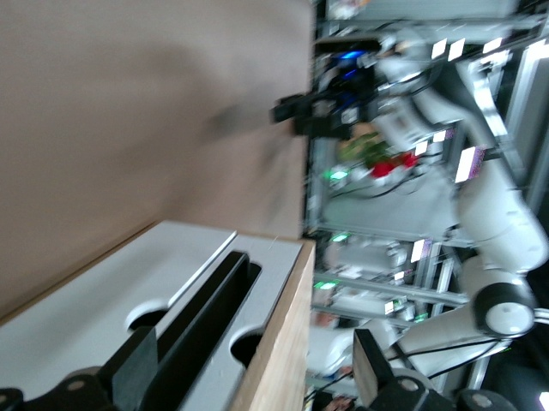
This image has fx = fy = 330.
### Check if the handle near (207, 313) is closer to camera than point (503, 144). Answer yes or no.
yes

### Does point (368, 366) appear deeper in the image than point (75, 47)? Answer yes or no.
no

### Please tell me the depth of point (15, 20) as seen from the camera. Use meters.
0.233 m

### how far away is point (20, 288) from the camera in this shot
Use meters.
0.261 m

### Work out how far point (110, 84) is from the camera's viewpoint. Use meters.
0.325 m

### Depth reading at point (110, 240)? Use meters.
0.352 m

